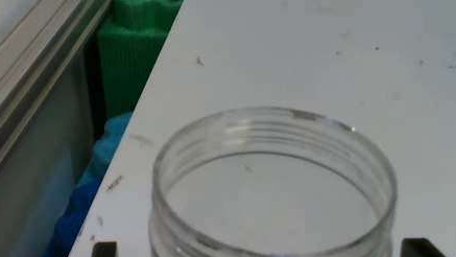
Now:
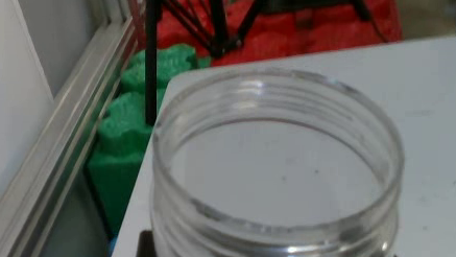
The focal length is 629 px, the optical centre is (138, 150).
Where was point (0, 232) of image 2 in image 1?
[8, 64]
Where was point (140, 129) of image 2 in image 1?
[163, 1]
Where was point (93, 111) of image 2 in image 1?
out of view
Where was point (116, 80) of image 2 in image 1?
out of view
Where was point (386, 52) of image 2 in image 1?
out of view
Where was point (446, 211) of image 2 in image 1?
out of view
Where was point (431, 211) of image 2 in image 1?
out of view
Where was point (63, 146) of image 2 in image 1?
out of view
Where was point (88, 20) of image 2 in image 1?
out of view
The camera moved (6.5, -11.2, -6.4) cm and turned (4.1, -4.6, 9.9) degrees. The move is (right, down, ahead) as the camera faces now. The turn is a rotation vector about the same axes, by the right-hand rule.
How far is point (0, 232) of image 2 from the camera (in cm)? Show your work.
Match in image 1: (8, 64)
Lens distortion: small
Corrected for the turn = (8, 64) rotated by (-4.1, 4.6, -9.9) degrees = (52, 129)
Shift in y = 129 − 232 = -103 px
Pixels from centre = 129 − 150 = -21 px
Depth = (focal length × move down − pixels from centre × move ahead) / shift = (629 × (-11.2) − (-21) × (-6.4)) / (-103) = (-7044.8 − 134.4) / (-103) = -7179.2 / (-103) = 69.7 cm
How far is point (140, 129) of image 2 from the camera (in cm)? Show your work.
Match in image 1: (163, 1)
Lens distortion: small
Corrected for the turn = (163, 1) rotated by (-4.1, 4.6, -9.9) degrees = (191, 41)
Shift in y = 41 − 129 = -88 px
Pixels from centre = 41 − 150 = -109 px
Depth = (focal length × move down − pixels from centre × move ahead) / shift = (629 × (-11.2) − (-109) × (-6.4)) / (-88) = (-7044.8 − 697.6) / (-88) = -7742.4 / (-88) = 88.0 cm
